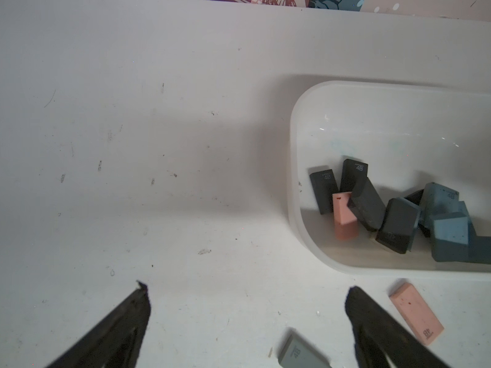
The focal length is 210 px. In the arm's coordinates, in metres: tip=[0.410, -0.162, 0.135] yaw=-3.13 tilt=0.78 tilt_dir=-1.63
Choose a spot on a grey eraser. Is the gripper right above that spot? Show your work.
Grey eraser: pixel (298, 355)
Spot straight below the gripper: (236, 270)
Offset right in the image ≈ 0.056 m
Offset up in the image ≈ -0.067 m
Image right, in the arm's axes = (cos(yaw), sin(yaw)) = (cos(-3.13), sin(-3.13)) = (-1.000, -0.012)
Image up, in the arm's axes = (-sin(yaw), cos(yaw)) = (0.012, -1.000)
Move = offset right × image right + offset up × image up = 0.056 × (-1.000, -0.012) + (-0.067) × (0.012, -1.000) = (-0.057, 0.066) m
Goal = tip + move = (0.410, -0.162) + (-0.057, 0.066) = (0.353, -0.096) m
Distance to move = √((-0.057)² + 0.066²) = 0.087 m
Lined up (within 0.02 m)? 0.087 ≥ 0.02, so no
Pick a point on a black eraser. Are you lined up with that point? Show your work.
Black eraser: pixel (322, 179)
Spot straight below the gripper: (236, 270)
Offset right in the image ≈ 0.094 m
Offset up in the image ≈ 0.088 m
Image right, in the arm's axes = (cos(yaw), sin(yaw)) = (cos(-3.13), sin(-3.13)) = (-1.000, -0.012)
Image up, in the arm's axes = (-sin(yaw), cos(yaw)) = (0.012, -1.000)
Move = offset right × image right + offset up × image up = 0.094 × (-1.000, -0.012) + 0.088 × (0.012, -1.000) = (-0.093, -0.089) m
Goal = tip + move = (0.410, -0.162) + (-0.093, -0.089) = (0.317, -0.251) m
Distance to move = √((-0.093)² + (-0.089)²) = 0.129 m
Lined up (within 0.02 m)? 0.129 ≥ 0.02, so no
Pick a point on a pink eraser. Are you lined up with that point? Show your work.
Pink eraser: pixel (425, 325)
Spot straight below the gripper: (236, 270)
Offset right in the image ≈ 0.180 m
Offset up in the image ≈ -0.046 m
Image right, in the arm's axes = (cos(yaw), sin(yaw)) = (cos(-3.13), sin(-3.13)) = (-1.000, -0.012)
Image up, in the arm's axes = (-sin(yaw), cos(yaw)) = (0.012, -1.000)
Move = offset right × image right + offset up × image up = 0.180 × (-1.000, -0.012) + (-0.046) × (0.012, -1.000) = (-0.181, 0.044) m
Goal = tip + move = (0.410, -0.162) + (-0.181, 0.044) = (0.229, -0.118) m
Distance to move = √((-0.181)² + 0.044²) = 0.186 m
Lined up (within 0.02 m)? 0.186 ≥ 0.02, so no
